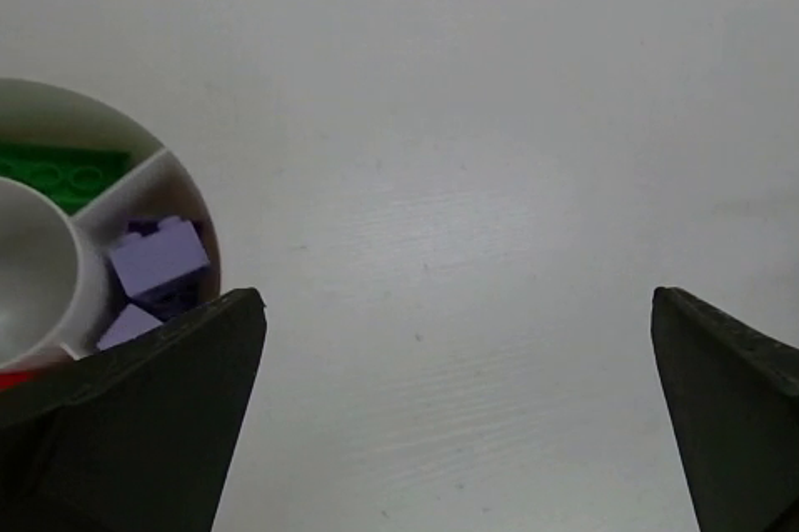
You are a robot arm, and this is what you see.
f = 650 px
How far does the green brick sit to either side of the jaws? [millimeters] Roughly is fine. left by 154
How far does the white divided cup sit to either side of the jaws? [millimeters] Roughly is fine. left by 190
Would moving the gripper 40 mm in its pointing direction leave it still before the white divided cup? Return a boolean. True
